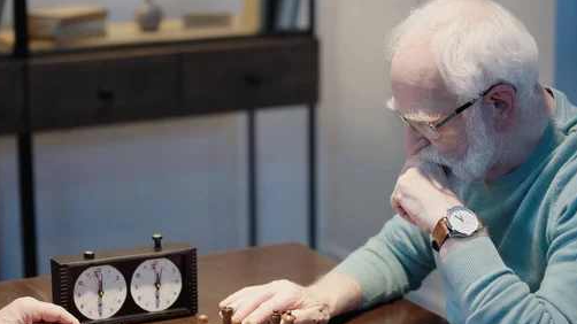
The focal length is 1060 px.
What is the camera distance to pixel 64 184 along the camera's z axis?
4357mm

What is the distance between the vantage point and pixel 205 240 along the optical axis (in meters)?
4.72

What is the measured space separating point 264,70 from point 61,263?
229cm

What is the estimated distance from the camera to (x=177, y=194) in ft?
15.1

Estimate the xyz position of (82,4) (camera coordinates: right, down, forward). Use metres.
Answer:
(-0.82, -0.63, 4.21)

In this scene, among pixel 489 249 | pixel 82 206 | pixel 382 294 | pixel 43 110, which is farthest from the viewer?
pixel 82 206

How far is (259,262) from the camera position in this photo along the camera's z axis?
7.84 ft

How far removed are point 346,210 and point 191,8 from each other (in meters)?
1.12

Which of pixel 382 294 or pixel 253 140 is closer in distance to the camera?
pixel 382 294

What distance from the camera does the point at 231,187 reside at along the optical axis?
15.6ft

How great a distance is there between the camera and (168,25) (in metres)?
4.20

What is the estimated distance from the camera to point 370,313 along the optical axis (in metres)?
2.12

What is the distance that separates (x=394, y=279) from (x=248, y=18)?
7.39 ft

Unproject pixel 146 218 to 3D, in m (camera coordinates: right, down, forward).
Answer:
(-0.61, 0.24, 4.55)

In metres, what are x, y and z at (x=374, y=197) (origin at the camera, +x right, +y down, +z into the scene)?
(0.36, 0.15, 4.42)

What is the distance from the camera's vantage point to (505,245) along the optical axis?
196cm

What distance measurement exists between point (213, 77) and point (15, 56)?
2.45 feet

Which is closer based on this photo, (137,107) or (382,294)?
(382,294)

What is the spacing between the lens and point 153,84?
3.93 meters

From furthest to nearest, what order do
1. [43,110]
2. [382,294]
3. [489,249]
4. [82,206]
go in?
[82,206] → [43,110] → [382,294] → [489,249]

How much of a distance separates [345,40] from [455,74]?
2.69 meters

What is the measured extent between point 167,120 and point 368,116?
0.83 meters
